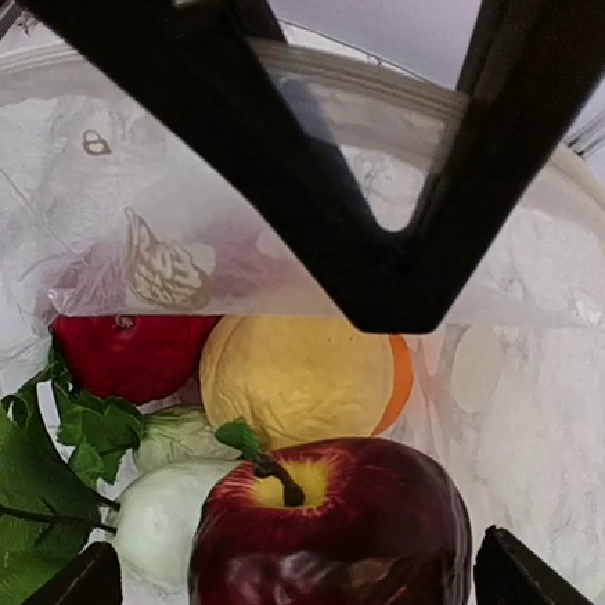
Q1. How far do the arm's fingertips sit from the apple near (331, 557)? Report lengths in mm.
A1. 19 mm, roughly.

